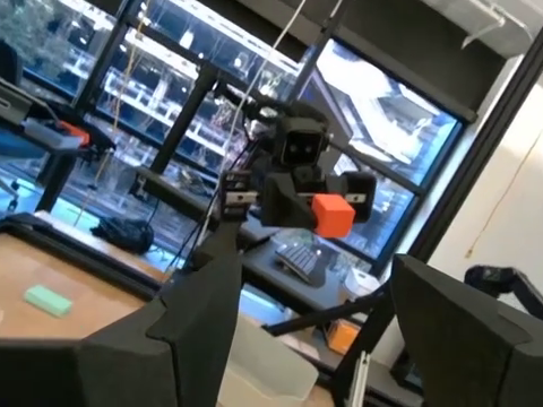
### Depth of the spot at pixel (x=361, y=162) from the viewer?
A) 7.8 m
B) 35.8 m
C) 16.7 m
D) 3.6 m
D)

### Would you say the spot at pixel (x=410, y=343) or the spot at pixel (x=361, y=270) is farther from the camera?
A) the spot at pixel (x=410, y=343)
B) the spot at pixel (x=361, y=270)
B)

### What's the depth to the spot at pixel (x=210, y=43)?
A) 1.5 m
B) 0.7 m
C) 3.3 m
C)

